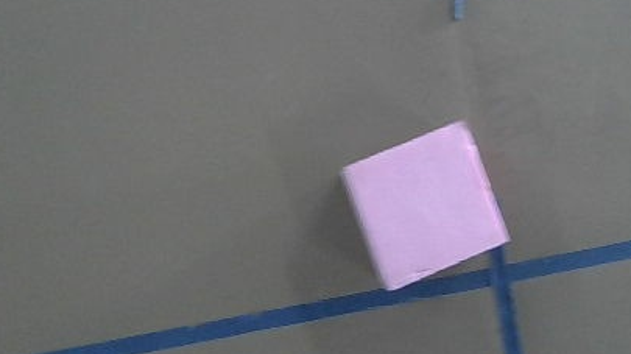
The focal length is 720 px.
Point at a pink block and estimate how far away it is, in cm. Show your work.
Location: (423, 200)
Opposite edges: (363, 230), (488, 180)
Size in the image = sqrt((488 - 363)^2 + (230 - 180)^2) = 135 px
True size: about 6.3 cm
Depth = focal length * true size / size in the image = 720 * 6.3 / 135 = 33.6 cm
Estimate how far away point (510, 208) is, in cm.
39.9
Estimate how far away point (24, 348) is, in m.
0.37
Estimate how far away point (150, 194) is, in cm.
38.1
